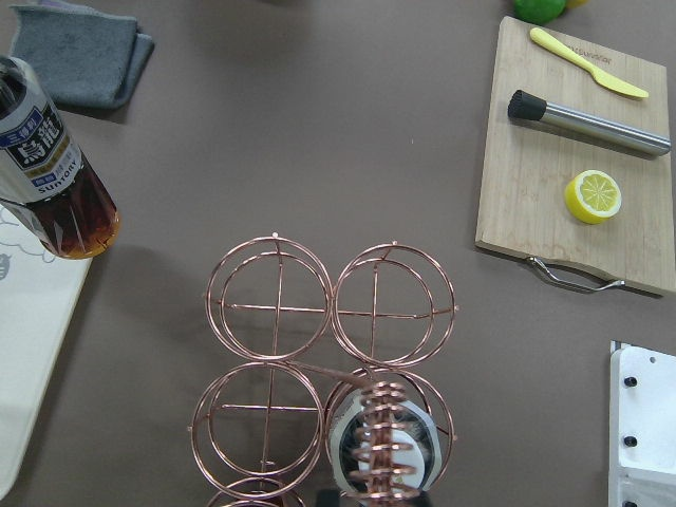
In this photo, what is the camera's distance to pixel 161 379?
450mm

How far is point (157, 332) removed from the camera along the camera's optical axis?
46.3 centimetres

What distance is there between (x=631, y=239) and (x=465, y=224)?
199mm

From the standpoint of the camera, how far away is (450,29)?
64.6cm

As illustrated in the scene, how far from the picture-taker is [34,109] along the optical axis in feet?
0.965

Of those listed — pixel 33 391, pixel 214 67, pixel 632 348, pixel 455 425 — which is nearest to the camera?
pixel 33 391

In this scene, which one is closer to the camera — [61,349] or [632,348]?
[61,349]

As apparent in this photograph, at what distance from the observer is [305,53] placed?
1.952 feet

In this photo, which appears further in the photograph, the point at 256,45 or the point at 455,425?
the point at 256,45

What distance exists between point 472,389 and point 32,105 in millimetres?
439

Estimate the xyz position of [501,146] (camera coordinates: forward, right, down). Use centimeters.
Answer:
(58.4, 19.3, -13.1)

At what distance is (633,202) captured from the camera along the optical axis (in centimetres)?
59.1

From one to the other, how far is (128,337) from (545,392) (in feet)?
1.370

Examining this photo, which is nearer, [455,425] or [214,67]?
[455,425]

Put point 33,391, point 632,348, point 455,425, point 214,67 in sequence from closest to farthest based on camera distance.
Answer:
point 33,391 < point 455,425 < point 632,348 < point 214,67

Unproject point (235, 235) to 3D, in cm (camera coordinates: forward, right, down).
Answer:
(50.6, -10.7, -2.2)

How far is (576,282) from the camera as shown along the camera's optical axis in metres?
0.555

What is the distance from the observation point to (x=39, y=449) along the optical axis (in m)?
0.416

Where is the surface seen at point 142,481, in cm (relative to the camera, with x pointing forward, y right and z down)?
(42.2, -16.9, 19.3)

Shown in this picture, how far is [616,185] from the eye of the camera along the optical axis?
567 millimetres

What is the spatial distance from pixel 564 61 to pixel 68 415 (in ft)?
2.324

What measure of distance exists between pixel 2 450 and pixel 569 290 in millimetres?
573

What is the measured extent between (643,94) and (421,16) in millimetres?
313
